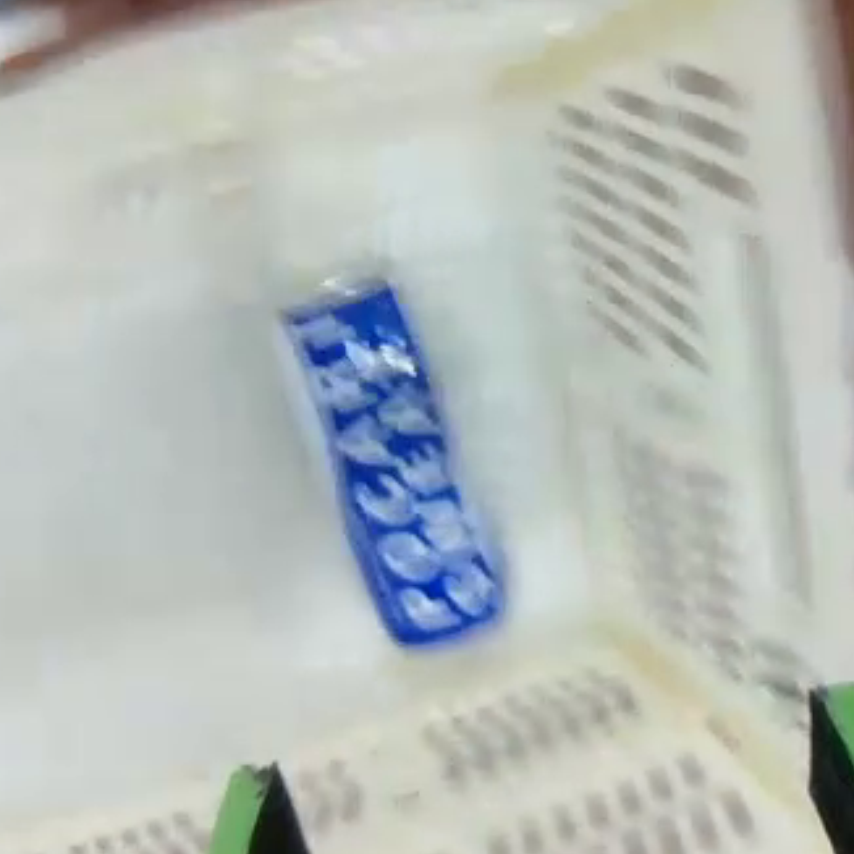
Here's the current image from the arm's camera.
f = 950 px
0.075 m of clearance, enough for the blue can?
Answer:
yes
Please tell me how long the blue can is. [meters]
Answer:
0.118 m
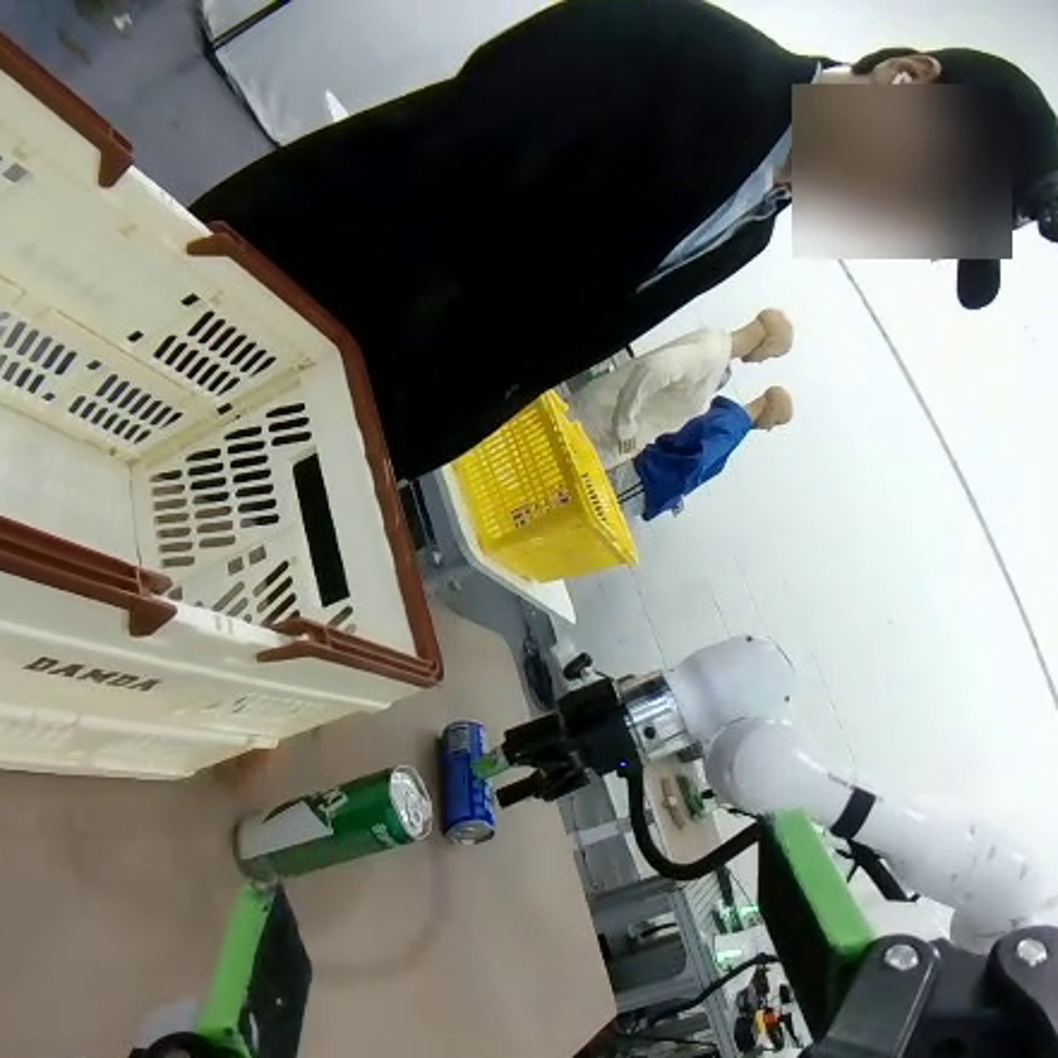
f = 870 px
0.037 m of clearance, enough for the green can at (334, 826)?
Answer:
no
